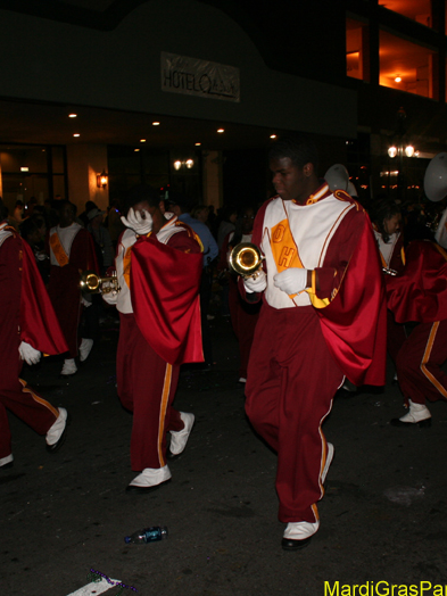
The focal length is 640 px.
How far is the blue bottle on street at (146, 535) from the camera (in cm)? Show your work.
Endpoints: (124, 539), (167, 531)
Physical size ≈ 25.6 cm
Size in the image = √((167 − 124)² + (539 − 531)²) = 44 px
Depth = focal length × physical size / size in the image = 640 × 25.6 / 44 = 372.4 cm
